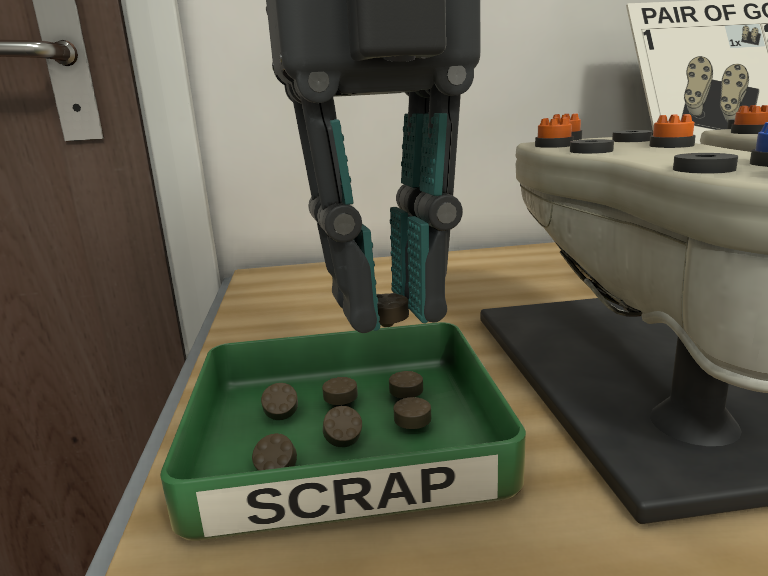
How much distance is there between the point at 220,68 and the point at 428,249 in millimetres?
481

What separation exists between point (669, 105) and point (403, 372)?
1.365 feet

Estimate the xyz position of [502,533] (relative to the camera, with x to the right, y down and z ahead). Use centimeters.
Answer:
(5.3, 11.0, 25.5)

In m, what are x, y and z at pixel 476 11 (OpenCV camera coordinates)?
(0.036, -0.108, 0.222)

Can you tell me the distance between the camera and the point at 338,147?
0.23 metres

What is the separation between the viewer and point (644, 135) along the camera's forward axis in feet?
1.25

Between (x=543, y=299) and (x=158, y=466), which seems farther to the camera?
(x=543, y=299)

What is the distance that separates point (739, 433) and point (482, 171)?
46.1 centimetres

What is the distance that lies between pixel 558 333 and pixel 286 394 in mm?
209

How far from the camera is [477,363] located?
33.9 centimetres

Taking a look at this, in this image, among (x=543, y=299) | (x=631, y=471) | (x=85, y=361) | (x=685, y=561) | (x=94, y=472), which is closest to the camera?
(x=685, y=561)

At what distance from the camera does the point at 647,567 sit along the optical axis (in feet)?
0.77

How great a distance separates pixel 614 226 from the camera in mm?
316

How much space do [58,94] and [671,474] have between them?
2.174 ft

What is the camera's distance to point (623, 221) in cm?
30.5

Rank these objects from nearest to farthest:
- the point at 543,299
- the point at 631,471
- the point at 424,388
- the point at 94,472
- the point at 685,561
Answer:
the point at 685,561 → the point at 631,471 → the point at 424,388 → the point at 543,299 → the point at 94,472

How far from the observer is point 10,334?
688mm

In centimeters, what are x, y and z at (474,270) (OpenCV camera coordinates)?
(10.0, -1.9, 62.6)

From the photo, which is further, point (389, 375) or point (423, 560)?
point (389, 375)

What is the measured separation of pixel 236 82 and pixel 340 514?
1.696 feet

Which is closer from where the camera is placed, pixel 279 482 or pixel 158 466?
pixel 279 482

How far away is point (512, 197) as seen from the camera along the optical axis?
2.334ft

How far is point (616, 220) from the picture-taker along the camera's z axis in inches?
12.25
